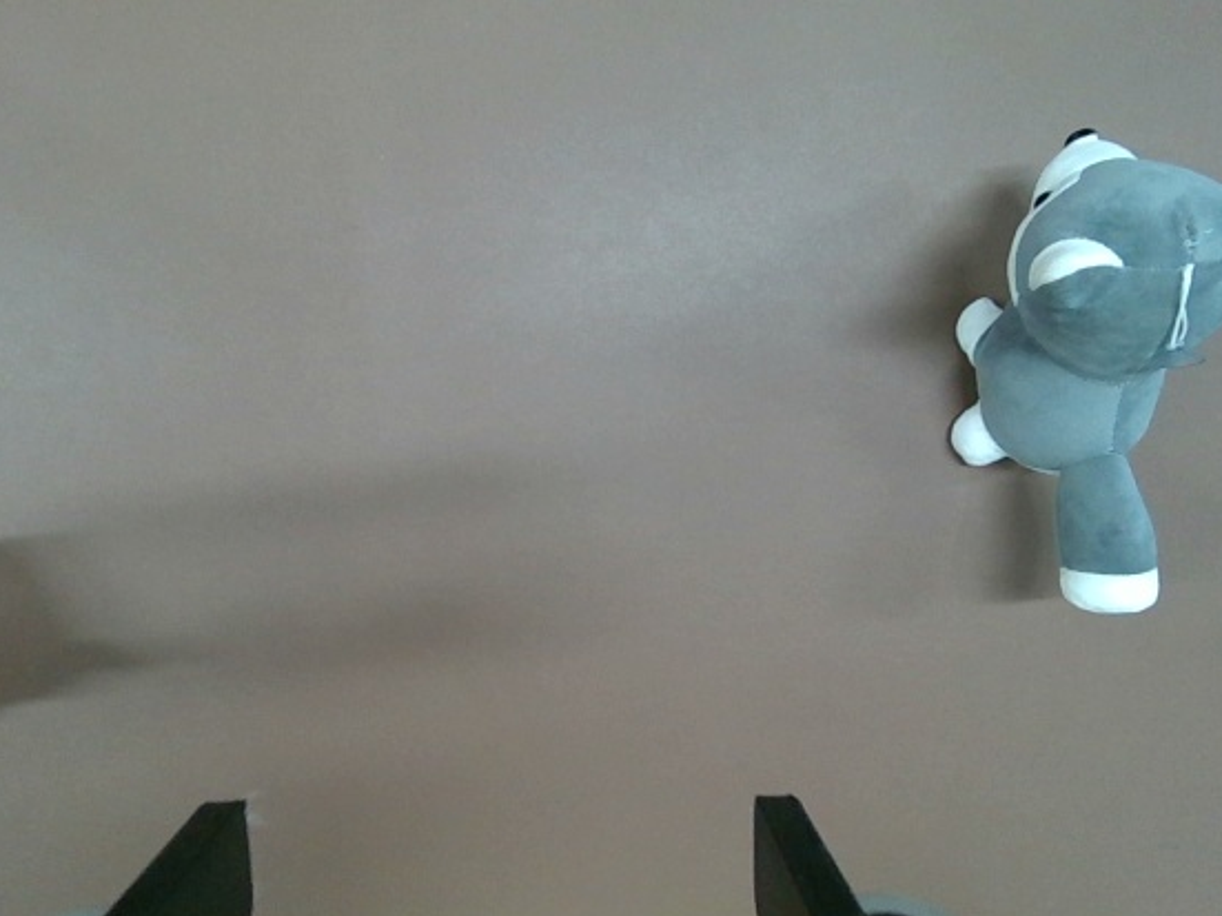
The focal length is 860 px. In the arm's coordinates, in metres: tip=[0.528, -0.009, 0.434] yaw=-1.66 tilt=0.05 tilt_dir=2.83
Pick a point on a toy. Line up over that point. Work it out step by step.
Toy: at (1134, 256)
Where the gripper would land: (544, 480)
Error right in the picture ≈ 0.300 m
Error up in the picture ≈ 0.131 m
Picture right, in the arm's axes = (cos(yaw), sin(yaw)) = (cos(-1.66), sin(-1.66)) = (-0.089, -0.996)
Picture up, in the arm's axes = (-sin(yaw), cos(yaw)) = (0.996, -0.089)
Move = error right × picture right + error up × picture up = 0.300 × (-0.089, -0.996) + 0.131 × (0.996, -0.089) = (0.104, -0.310) m
Target = tip + move = (0.528, -0.009) + (0.104, -0.310) = (0.632, -0.319) m
Distance to move = √(0.104² + (-0.310)²) = 0.327 m
Lined up to begin with (within 0.02 m)? 0.327 ≥ 0.02, so no
